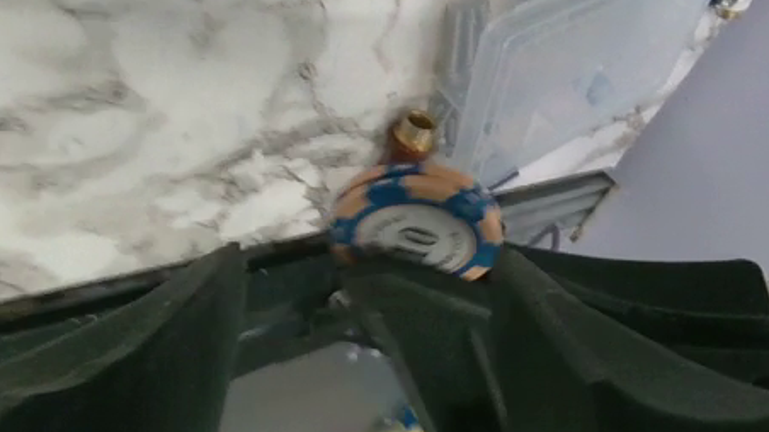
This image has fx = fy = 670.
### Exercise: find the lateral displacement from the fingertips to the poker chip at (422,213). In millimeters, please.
12 millimeters right, roughly.

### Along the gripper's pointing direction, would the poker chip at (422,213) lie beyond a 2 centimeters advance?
no

